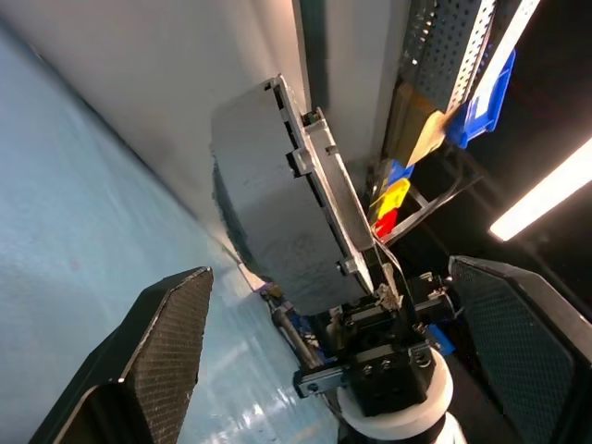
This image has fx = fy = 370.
The point at (193, 332) is how far from the camera (centimeters)? Return JSON.
Answer:
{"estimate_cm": 9.1}
The point at (46, 293) is less than 9.1 cm from camera, true? Return JSON.
Answer:
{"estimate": false}
Depth check: which is nearer the camera, the point at (319, 255) or the point at (538, 376)? Return JSON.
Answer:
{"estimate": "point at (538, 376)"}
How far away from the viewer does the point at (255, 223) sit (centimeters)? Return JSON.
Answer:
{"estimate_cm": 10.4}
How far is the point at (208, 282) from where the picture was taken (centimeters)? Return JSON.
Answer:
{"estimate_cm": 10.0}
